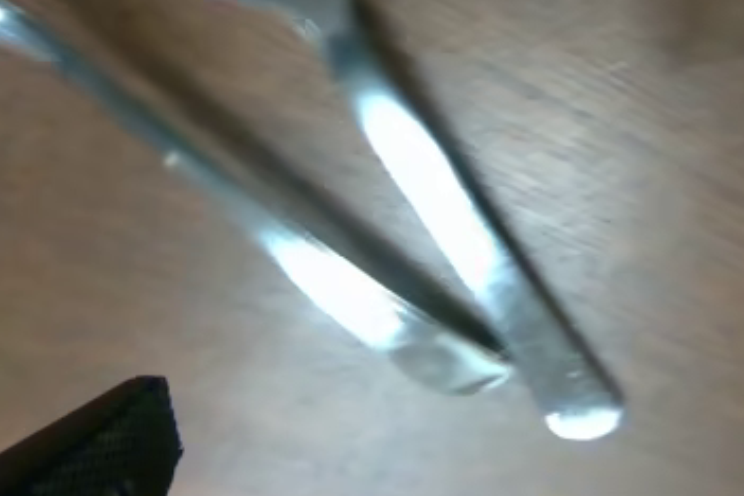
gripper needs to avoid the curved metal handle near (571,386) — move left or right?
left
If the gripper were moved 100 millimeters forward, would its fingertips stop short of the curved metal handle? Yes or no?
no
